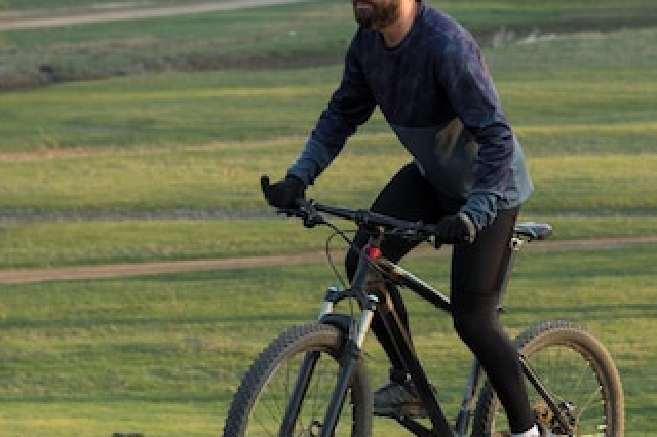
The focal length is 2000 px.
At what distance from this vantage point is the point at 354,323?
7763 millimetres

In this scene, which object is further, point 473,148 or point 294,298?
point 294,298

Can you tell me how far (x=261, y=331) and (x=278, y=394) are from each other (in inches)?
614

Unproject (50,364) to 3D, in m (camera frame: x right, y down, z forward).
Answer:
(-3.07, 1.61, 22.01)

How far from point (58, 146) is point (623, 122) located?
41.5ft

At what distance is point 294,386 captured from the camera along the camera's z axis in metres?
7.54

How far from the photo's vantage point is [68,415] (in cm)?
1883

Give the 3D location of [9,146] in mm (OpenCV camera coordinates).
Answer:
(-7136, -1606, 44693)

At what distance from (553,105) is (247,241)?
19.4m

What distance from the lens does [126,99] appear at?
52.7 metres

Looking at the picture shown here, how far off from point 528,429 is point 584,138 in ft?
111

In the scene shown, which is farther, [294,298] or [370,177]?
[370,177]

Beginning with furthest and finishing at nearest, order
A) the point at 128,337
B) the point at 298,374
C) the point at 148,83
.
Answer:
the point at 148,83
the point at 128,337
the point at 298,374

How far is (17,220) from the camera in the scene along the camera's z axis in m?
33.7

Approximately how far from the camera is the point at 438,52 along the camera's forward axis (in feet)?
24.6

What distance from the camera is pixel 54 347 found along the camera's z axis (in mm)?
22776

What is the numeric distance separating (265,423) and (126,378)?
13.5 meters

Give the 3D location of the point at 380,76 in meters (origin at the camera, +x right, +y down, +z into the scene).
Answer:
(0.20, -0.54, 7.70)

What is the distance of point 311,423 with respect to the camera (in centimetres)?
775

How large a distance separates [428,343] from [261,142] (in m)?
21.8

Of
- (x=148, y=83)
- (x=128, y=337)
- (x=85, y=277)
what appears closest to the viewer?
(x=128, y=337)

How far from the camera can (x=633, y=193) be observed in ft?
110

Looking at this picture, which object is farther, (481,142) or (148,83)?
(148,83)
